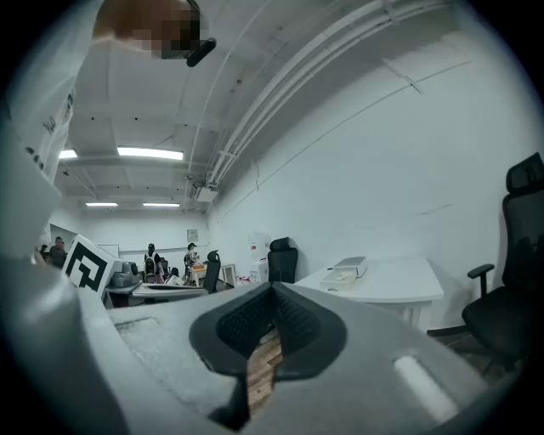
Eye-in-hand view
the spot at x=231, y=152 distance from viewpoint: 2.13 m
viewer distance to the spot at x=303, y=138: 1.48 m
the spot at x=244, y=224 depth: 2.70 m
